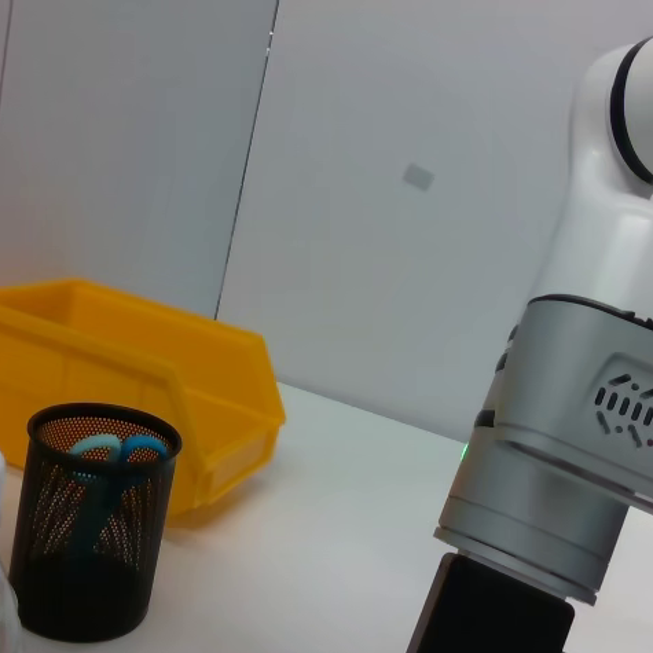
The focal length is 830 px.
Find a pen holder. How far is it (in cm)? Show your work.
Position in the image: (81, 584)
Opposite edges: (18, 514), (162, 532)
Size in pixels = sqrt((162 - 18)**2 + (532 - 514)**2) = 145 px
Real size ~ 7.6 cm
Distance from the camera = focal length * real size / size in pixels = 830 * 7.6 / 145 = 43.5 cm
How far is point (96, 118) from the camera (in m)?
0.688
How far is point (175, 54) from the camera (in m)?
0.765
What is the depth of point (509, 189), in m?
0.856
